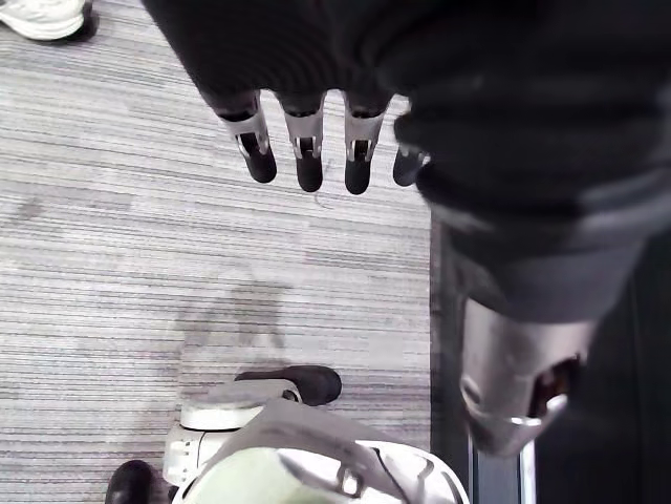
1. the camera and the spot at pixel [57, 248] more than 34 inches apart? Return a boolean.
false
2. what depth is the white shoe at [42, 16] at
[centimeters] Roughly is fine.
57 centimeters
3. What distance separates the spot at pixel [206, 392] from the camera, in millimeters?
531 millimeters
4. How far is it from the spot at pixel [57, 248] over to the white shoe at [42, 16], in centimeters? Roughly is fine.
43 centimeters
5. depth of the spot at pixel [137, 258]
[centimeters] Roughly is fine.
55 centimeters
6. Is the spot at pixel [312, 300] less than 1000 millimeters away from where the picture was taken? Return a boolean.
true
